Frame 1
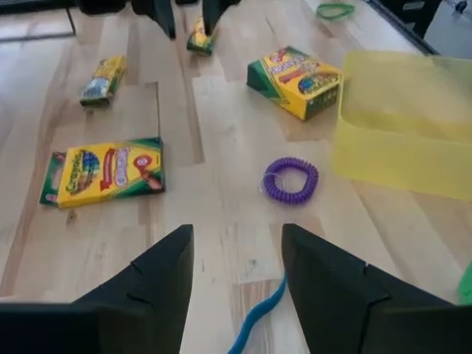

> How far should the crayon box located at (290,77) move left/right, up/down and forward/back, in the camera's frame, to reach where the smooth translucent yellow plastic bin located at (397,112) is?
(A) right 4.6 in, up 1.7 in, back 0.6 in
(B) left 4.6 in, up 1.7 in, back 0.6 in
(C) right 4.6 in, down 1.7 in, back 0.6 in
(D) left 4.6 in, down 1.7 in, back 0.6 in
C
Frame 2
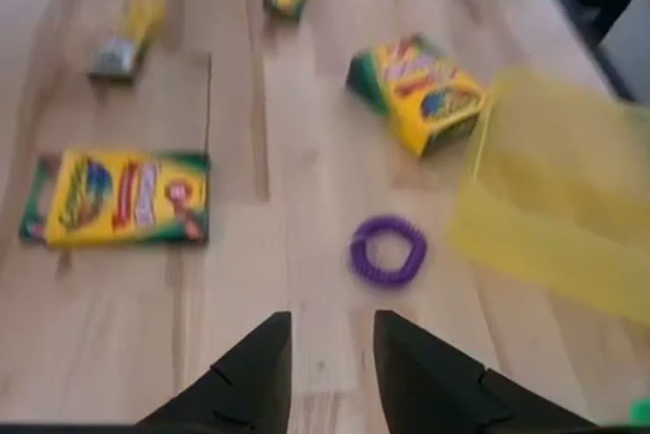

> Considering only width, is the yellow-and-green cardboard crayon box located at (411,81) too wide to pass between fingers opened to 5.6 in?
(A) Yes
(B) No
B
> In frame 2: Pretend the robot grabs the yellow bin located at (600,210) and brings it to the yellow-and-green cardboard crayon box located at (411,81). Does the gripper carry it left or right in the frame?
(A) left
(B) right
A
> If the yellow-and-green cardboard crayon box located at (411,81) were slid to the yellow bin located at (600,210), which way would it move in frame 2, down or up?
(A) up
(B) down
B
